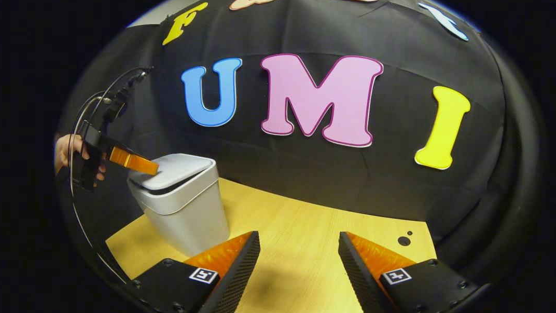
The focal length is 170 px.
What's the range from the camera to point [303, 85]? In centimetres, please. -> I'd estimate 44cm.
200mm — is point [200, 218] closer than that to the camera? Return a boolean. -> false
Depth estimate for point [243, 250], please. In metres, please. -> The camera is 0.10m from point [243, 250].
